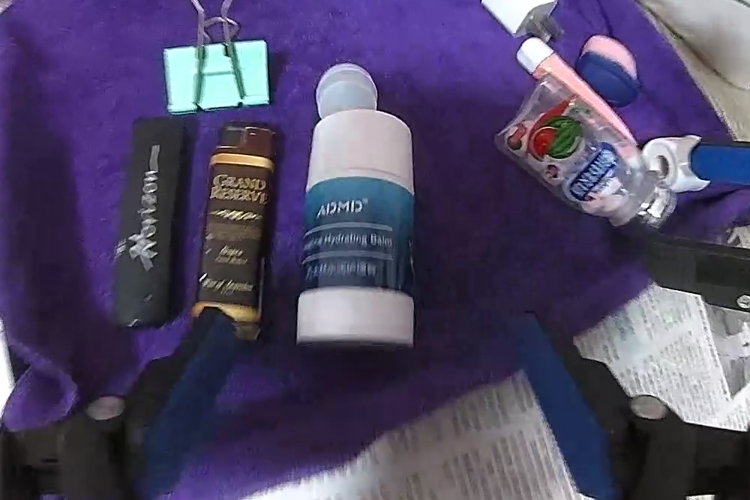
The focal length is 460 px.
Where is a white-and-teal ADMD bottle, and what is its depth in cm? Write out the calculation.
Pixel: (359, 210)
Edges: (303, 204), (414, 207)
Apparent size = sqrt((414 - 303)^2 + (207 - 204)^2) = 111 px
Real size ≈ 3.4 cm
Distance from the camera = focal length * real size / apparent size = 460 * 3.4 / 111 = 14.1 cm
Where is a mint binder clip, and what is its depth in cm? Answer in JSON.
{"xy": [217, 73], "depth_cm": 17.1}
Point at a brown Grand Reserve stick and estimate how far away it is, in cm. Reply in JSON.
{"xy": [235, 228], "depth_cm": 15.0}
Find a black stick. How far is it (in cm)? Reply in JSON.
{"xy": [150, 224], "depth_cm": 14.3}
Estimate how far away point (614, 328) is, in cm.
17.7
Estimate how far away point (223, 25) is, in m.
0.196
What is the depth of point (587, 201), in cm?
18.0
